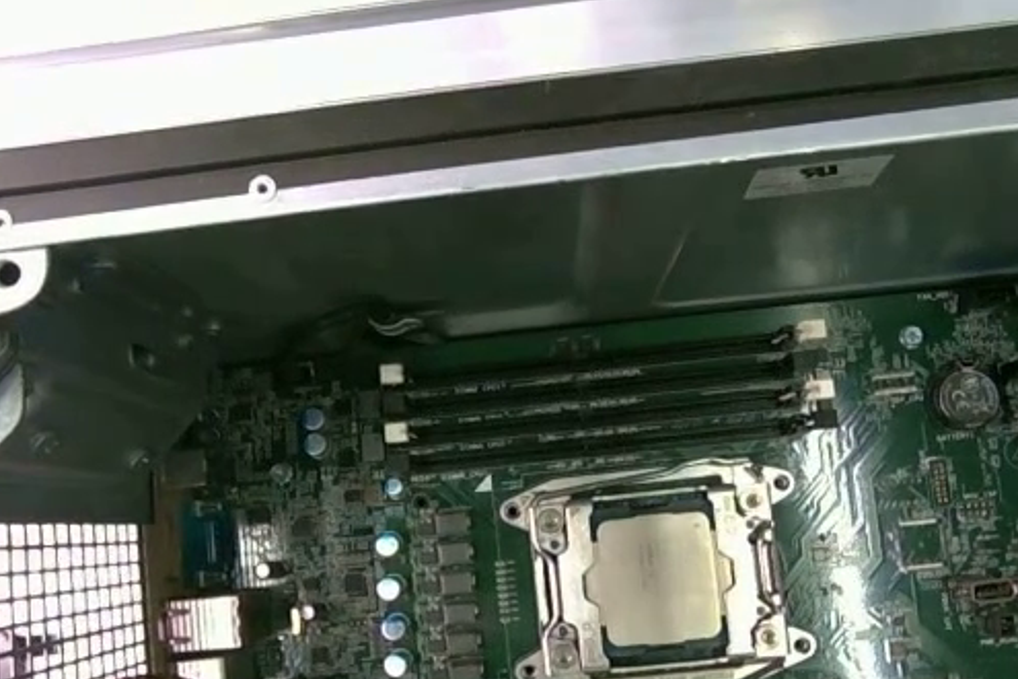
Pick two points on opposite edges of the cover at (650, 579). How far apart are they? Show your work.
Real size ≈ 8.3 cm
Edges: (536, 594), (776, 564)
Apparent size = √((776 - 536)² + (594 - 564)²) = 242 px
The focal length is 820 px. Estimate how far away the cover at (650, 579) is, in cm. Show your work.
Distance from the camera = focal length × real size / apparent size = 820 × 8.3 / 242 = 28.1 cm
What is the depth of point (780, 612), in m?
0.277
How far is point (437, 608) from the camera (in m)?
0.285
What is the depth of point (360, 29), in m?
0.331
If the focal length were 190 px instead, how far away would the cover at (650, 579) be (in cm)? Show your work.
Distance from the camera = focal length × real size / apparent size = 190 × 8.3 / 242 = 6.5 cm
